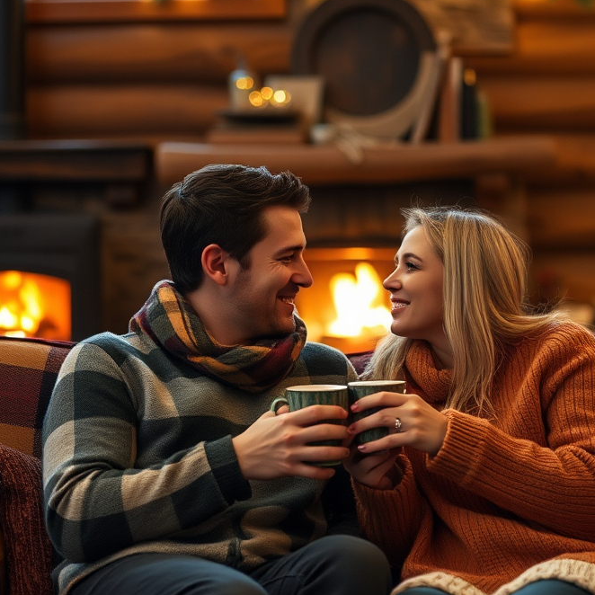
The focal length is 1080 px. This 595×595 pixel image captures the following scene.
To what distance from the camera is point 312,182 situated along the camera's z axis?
4.26 meters

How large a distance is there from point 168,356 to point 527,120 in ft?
10.6

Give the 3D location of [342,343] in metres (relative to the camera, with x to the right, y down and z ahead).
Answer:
(0.18, 0.18, 4.32)

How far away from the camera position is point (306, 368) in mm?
1975

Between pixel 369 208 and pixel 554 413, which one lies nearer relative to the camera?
pixel 554 413

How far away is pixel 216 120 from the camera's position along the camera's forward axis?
4755 mm

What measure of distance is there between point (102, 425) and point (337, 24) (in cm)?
309

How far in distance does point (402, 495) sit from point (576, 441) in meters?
0.30

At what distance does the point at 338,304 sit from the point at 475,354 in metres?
2.57

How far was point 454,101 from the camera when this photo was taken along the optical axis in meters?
4.24

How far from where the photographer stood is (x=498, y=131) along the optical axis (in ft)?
15.7

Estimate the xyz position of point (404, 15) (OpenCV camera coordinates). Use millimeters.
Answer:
(438, -1150, 4406)

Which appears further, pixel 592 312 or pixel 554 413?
pixel 592 312

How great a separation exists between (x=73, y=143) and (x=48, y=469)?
2909 mm

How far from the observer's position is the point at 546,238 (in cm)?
482

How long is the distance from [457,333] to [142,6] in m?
3.23

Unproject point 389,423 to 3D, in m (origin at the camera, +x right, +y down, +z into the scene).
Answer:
(0.14, 0.19, 1.63)

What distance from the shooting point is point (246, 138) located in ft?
13.8

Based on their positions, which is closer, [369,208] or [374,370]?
[374,370]

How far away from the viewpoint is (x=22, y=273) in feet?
15.1

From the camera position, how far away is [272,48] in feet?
15.3
